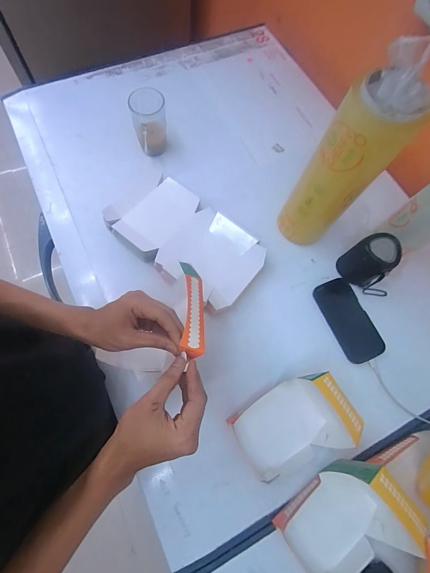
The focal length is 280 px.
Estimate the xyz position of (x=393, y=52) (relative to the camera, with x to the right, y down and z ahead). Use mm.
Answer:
(218, -288, 353)

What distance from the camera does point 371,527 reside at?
1.546 feet

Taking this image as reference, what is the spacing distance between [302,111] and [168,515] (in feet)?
3.169

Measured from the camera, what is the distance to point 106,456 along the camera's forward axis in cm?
29.7

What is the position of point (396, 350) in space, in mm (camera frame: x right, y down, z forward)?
(364, 127, 587)

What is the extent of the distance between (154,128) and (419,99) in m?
0.482

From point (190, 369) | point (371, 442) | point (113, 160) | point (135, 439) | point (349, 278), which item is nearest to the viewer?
point (135, 439)

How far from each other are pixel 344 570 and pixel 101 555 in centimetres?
179.1

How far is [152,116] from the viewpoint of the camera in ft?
1.889

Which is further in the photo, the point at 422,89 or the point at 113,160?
the point at 113,160

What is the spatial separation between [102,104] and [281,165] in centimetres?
50.4

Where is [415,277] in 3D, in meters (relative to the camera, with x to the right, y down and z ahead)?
(0.425, -0.020, 0.623)

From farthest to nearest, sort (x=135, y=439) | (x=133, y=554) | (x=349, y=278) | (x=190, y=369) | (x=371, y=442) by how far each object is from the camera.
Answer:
(x=133, y=554), (x=349, y=278), (x=371, y=442), (x=190, y=369), (x=135, y=439)

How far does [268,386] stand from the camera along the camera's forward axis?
1.756 ft

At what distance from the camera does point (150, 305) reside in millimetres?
349

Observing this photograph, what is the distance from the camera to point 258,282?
0.613 metres

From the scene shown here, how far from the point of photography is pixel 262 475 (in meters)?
0.480

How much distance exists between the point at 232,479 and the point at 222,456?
3.6 cm

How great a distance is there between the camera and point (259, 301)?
1.974 feet

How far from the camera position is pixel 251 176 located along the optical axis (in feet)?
2.318

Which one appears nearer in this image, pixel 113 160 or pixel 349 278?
pixel 349 278

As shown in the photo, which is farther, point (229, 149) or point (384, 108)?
point (229, 149)

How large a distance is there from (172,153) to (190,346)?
0.547 metres
